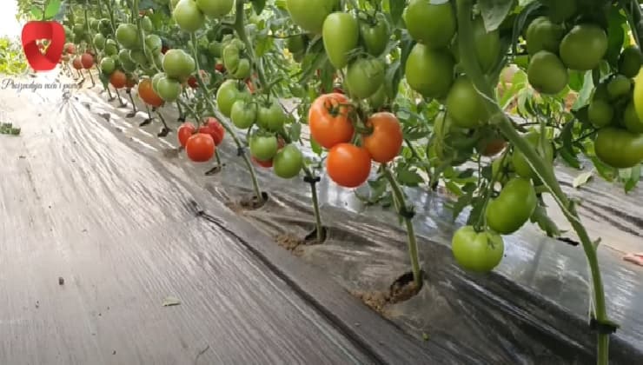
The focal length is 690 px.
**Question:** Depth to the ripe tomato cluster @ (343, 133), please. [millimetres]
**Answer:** Roughly 876mm.

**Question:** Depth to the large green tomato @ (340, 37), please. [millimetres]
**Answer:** Roughly 747mm.

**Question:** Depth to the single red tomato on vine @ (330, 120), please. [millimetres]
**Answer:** Roughly 873mm.

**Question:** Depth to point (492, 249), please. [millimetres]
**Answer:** Roughly 816mm.

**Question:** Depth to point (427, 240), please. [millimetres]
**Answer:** Roughly 1217mm.

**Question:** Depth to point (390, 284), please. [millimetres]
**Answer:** Roughly 1152mm.

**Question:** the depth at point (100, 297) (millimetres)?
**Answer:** Roughly 1173mm.

